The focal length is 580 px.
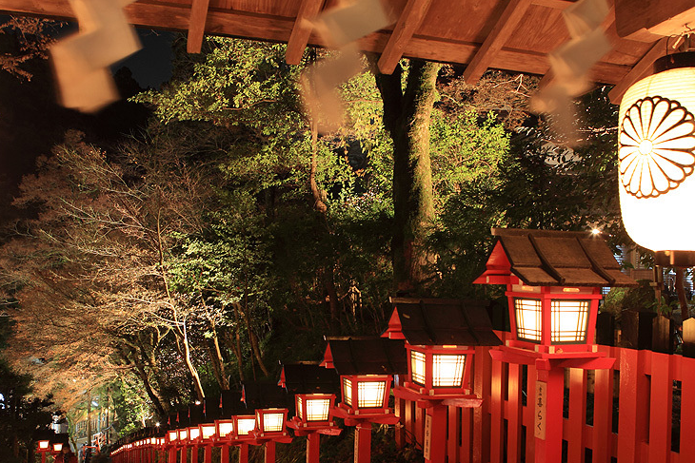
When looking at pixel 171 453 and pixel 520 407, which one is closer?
pixel 520 407

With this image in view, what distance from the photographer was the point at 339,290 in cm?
1200

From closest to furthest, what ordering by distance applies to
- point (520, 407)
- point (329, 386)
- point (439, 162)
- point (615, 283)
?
point (615, 283) < point (520, 407) < point (329, 386) < point (439, 162)

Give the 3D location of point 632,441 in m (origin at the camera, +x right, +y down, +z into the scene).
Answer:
(1.85, 1.37, 3.77)

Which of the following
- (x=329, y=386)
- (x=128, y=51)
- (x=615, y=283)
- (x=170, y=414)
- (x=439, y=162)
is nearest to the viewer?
(x=128, y=51)

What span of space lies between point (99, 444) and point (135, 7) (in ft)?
149

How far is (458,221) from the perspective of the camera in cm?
806

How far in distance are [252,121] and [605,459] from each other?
11.8 m

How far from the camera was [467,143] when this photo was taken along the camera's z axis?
1242 cm

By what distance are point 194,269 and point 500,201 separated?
9.54 m

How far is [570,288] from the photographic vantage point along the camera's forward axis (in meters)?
3.41

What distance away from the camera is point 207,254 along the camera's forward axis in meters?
14.3

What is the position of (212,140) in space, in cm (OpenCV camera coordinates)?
(-426, -288, 1819)

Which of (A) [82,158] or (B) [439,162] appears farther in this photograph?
(A) [82,158]

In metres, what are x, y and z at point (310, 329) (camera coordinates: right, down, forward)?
(-0.82, 2.19, 12.79)

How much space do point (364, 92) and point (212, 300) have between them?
298 inches

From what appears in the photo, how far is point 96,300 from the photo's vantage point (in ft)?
53.5

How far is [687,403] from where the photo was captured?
3446mm

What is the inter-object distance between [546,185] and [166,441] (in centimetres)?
1368

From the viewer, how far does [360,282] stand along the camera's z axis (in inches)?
449

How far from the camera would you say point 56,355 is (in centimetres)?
1848

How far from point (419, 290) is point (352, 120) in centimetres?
550

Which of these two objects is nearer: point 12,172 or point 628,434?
point 628,434
